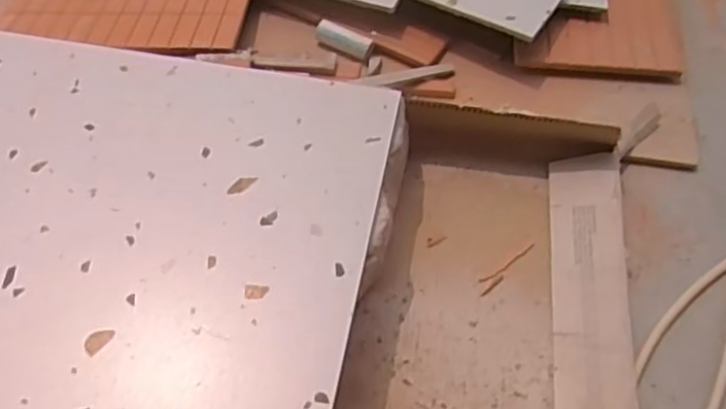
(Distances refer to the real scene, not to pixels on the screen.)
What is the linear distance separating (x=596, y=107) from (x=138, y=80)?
1.603 feet

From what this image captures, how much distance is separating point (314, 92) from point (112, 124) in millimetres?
189

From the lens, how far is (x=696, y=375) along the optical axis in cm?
61.7

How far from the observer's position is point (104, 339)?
0.53m

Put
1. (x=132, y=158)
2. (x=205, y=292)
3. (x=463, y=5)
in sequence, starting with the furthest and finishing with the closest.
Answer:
(x=463, y=5), (x=132, y=158), (x=205, y=292)

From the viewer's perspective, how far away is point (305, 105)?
0.65 m

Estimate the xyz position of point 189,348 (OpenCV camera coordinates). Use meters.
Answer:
(-0.130, 0.108, 0.525)

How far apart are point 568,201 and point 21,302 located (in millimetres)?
508

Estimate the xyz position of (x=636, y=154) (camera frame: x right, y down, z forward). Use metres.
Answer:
(0.295, -0.055, 0.738)

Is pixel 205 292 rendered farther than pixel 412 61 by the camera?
No

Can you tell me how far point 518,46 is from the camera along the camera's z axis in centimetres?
80.3

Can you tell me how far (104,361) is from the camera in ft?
1.71

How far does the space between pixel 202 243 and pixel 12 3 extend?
1.603 feet

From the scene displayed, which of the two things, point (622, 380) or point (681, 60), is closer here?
point (622, 380)

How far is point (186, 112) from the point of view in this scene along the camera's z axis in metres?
0.65

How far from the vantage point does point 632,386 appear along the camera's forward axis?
599mm

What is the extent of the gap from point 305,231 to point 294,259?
2.7 cm

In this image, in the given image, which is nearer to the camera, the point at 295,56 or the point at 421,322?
the point at 421,322

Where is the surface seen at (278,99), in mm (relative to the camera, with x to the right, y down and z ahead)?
(-80, -100, 649)

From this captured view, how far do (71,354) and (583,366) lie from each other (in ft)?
1.40

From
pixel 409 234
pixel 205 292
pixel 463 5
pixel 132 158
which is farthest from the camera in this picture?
pixel 463 5

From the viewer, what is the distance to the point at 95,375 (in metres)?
0.52

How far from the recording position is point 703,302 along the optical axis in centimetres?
65.3
